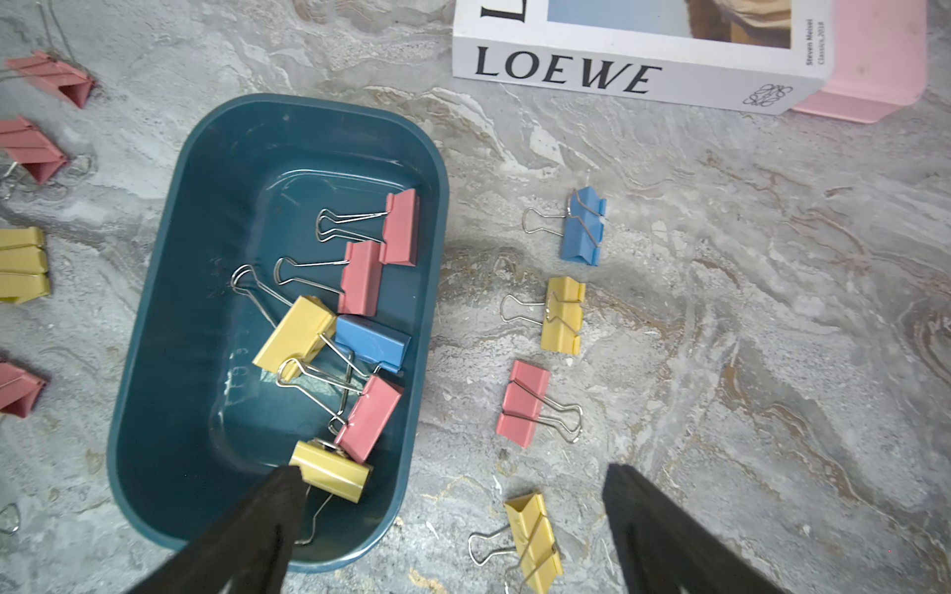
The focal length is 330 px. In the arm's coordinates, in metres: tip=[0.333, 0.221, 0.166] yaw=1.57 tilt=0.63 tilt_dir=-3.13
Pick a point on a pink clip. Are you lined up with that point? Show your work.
Pink clip: pixel (358, 436)
Spot straight below the gripper: (460, 402)
Error right in the picture: about -0.069 m
Error up in the picture: about -0.019 m
Picture right, in the arm's axes = (cos(yaw), sin(yaw)) = (cos(1.57), sin(1.57)) = (0.001, 1.000)
Picture up, in the arm's axes = (-sin(yaw), cos(yaw)) = (-1.000, 0.001)
Move = error right * picture right + error up * picture up = -0.069 * (0.001, 1.000) + (-0.019) * (-1.000, 0.001) = (0.019, -0.069) m
New position = tip + move = (0.333, 0.221) + (0.019, -0.069) = (0.352, 0.152) m
Distance to move = sqrt(0.019^2 + (-0.069)^2) = 0.072 m
Lined up (within 0.02 m)? 0.072 >= 0.02, so no
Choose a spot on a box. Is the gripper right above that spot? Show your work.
Box: pixel (728, 54)
Spot straight below the gripper: (460, 402)
Error right in the picture: about 0.192 m
Error up in the picture: about 0.232 m
Picture right, in the arm's axes = (cos(yaw), sin(yaw)) = (cos(1.57), sin(1.57)) = (0.001, 1.000)
Picture up, in the arm's axes = (-sin(yaw), cos(yaw)) = (-1.000, 0.001)
Move = error right * picture right + error up * picture up = 0.192 * (0.001, 1.000) + 0.232 * (-1.000, 0.001) = (-0.232, 0.192) m
New position = tip + move = (0.333, 0.221) + (-0.232, 0.192) = (0.101, 0.413) m
Distance to move = sqrt((-0.232)^2 + 0.192^2) = 0.301 m
Lined up (within 0.02 m)? 0.301 >= 0.02, so no
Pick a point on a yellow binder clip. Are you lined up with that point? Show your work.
Yellow binder clip: pixel (530, 524)
Spot straight below the gripper: (460, 402)
Error right in the picture: about 0.048 m
Error up in the picture: about -0.072 m
Picture right, in the arm's axes = (cos(yaw), sin(yaw)) = (cos(1.57), sin(1.57)) = (0.001, 1.000)
Picture up, in the arm's axes = (-sin(yaw), cos(yaw)) = (-1.000, 0.001)
Move = error right * picture right + error up * picture up = 0.048 * (0.001, 1.000) + (-0.072) * (-1.000, 0.001) = (0.072, 0.048) m
New position = tip + move = (0.333, 0.221) + (0.072, 0.048) = (0.405, 0.269) m
Distance to move = sqrt(0.072^2 + 0.048^2) = 0.087 m
Lined up (within 0.02 m)? 0.087 >= 0.02, so no
